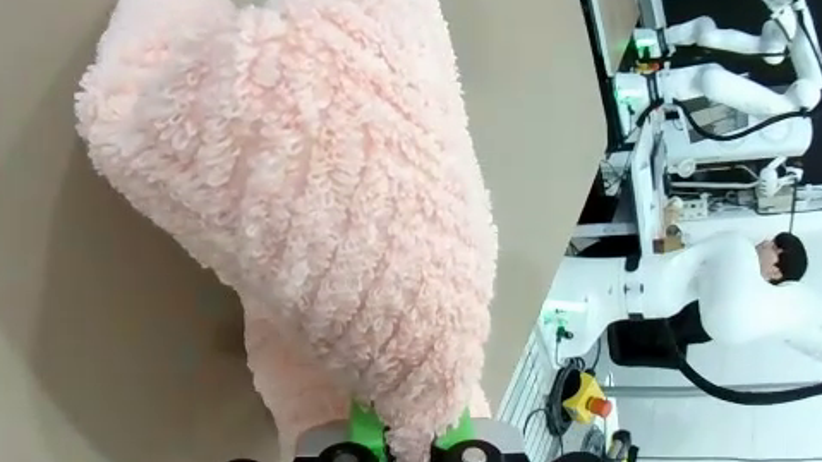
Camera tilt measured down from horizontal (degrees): 29
